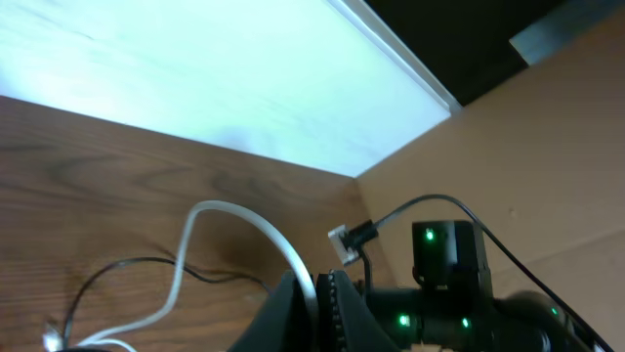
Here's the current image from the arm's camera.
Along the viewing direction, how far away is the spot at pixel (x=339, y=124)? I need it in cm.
74 centimetres
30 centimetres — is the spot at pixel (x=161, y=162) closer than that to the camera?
no
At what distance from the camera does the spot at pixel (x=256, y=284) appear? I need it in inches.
22 inches
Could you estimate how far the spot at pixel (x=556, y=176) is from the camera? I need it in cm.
71 centimetres
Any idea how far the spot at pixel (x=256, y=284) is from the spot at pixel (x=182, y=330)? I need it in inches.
6 inches
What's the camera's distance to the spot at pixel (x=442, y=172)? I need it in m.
0.88 metres
